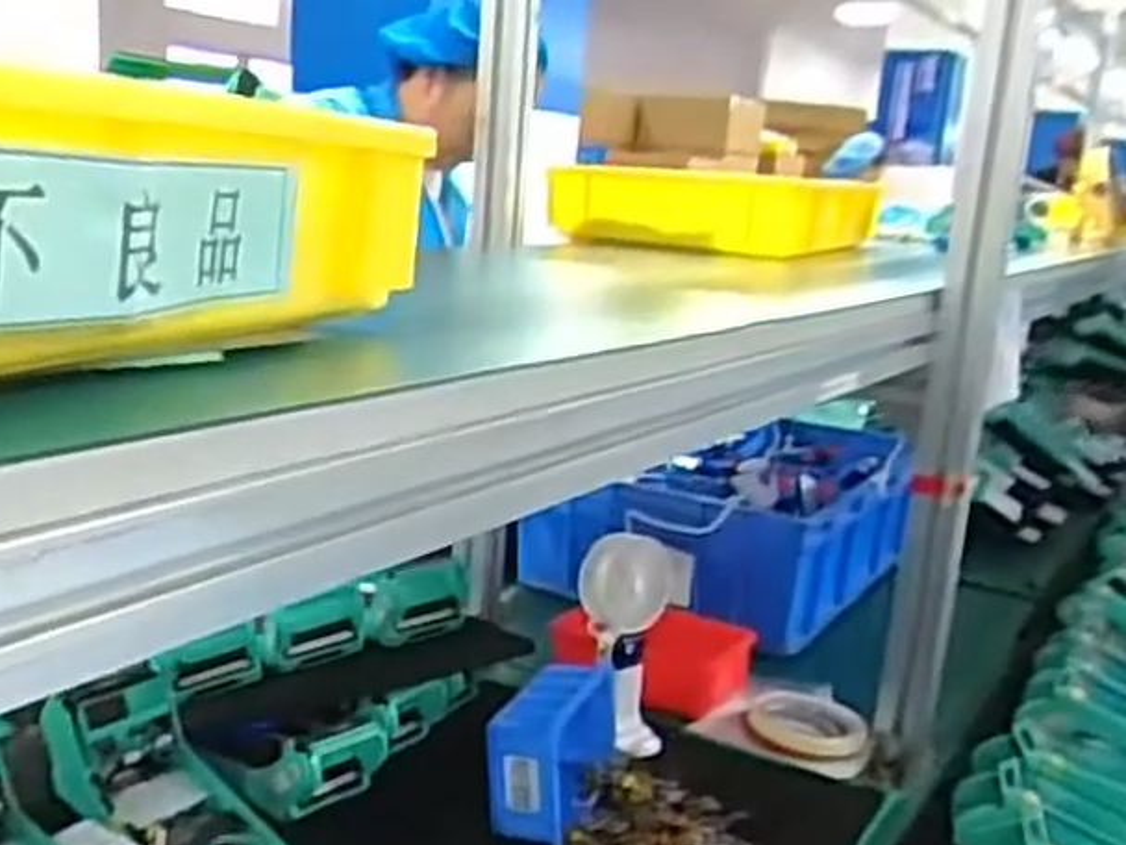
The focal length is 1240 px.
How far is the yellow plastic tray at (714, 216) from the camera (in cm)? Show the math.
Edge pixels: (547, 202), (874, 224)
Physical size ~ 36.9 cm
Size in the image = sqrt((874 - 547)**2 + (224 - 202)**2) = 328 px
Distance = focal length * physical size / size in the image = 1240 * 36.9 / 328 = 139.5 cm
